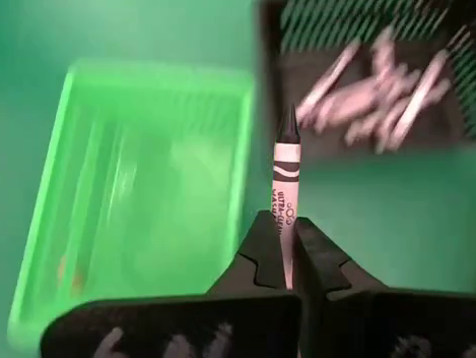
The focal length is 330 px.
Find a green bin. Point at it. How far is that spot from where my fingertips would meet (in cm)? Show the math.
Where the fingertips would meet: pixel (285, 232), depth ~ 10.9 cm
Green bin: pixel (134, 235), depth ~ 22.8 cm
Ahead = object depth - fingertip depth = 22.8 - 10.9 = 11.9 cm
Right of the fingertips ~ -9.4 cm
Down from the fingertips ~ 2.3 cm
Distance = sqrt(ahead**2 + right**2 + down**2) = sqrt(11.9**2 + (-9.4)**2 + 2.3**2) = 15.3 cm
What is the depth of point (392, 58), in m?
0.25
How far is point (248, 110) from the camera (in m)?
0.19
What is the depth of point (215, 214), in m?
0.23
